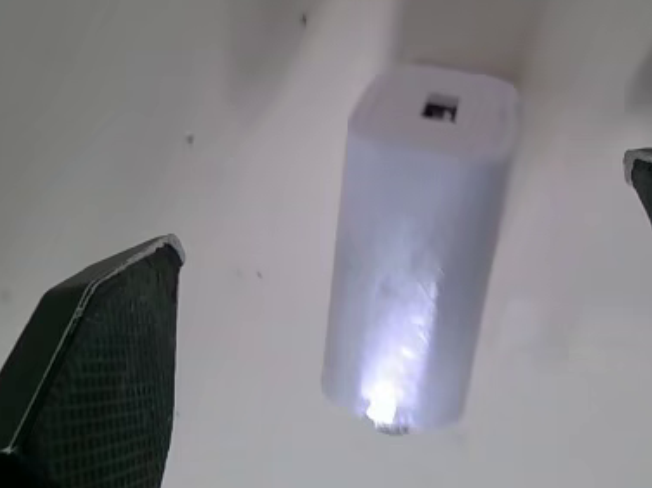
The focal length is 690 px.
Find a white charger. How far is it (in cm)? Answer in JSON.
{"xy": [422, 246], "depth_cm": 9.2}
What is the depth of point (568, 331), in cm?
11.4
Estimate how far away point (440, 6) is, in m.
0.113
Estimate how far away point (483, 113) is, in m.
0.097
